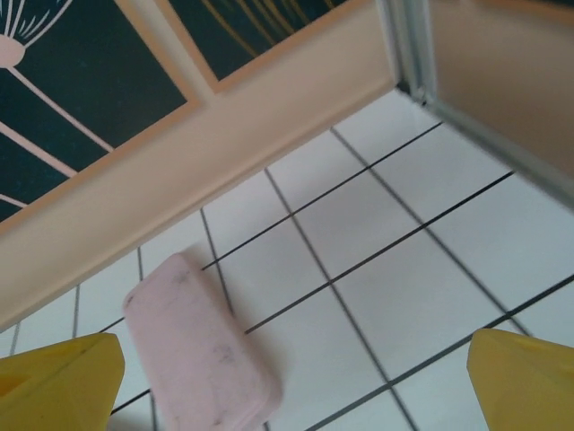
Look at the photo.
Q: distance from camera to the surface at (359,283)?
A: 31.6 centimetres.
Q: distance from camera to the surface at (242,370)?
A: 27.9 centimetres.
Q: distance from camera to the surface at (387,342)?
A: 27.6 centimetres.
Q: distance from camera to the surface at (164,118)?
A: 41.6 centimetres.
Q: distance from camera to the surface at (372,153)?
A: 40.3 centimetres.
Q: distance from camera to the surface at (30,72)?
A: 34.3 centimetres.
